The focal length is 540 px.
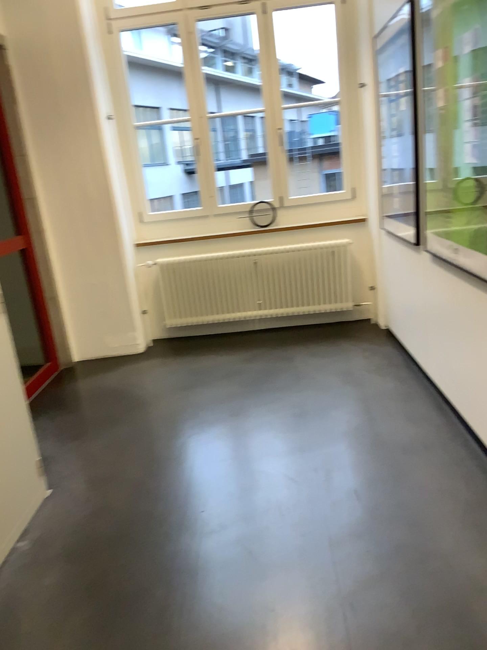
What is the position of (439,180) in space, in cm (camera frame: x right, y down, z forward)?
(93, -65, 254)

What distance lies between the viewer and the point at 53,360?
4.20 m

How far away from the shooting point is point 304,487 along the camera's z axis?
2.41 metres

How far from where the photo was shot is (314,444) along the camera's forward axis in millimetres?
2764

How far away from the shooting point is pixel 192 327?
185 inches

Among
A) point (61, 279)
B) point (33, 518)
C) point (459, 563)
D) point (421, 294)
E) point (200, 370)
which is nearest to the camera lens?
point (459, 563)

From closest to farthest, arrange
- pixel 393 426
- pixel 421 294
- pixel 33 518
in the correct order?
pixel 33 518, pixel 393 426, pixel 421 294

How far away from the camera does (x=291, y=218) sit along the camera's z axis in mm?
4617

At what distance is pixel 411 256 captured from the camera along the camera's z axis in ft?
10.7

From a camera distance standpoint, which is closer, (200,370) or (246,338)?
(200,370)

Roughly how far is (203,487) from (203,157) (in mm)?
2969

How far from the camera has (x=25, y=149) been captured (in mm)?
3986

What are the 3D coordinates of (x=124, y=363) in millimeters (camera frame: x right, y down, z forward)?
(-957, 366, 4371)

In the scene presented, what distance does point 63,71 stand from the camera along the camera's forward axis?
12.8 feet

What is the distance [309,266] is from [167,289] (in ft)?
3.99

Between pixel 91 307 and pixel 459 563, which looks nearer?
pixel 459 563

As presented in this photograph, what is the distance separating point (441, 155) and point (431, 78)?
623 mm

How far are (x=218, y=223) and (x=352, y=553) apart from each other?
327 cm

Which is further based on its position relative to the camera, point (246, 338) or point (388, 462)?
point (246, 338)

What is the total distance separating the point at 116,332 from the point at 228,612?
9.96 ft

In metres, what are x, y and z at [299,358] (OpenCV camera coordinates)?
(0.42, 0.30, 4.02)

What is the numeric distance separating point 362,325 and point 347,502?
249 centimetres

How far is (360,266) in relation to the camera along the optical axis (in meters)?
4.58
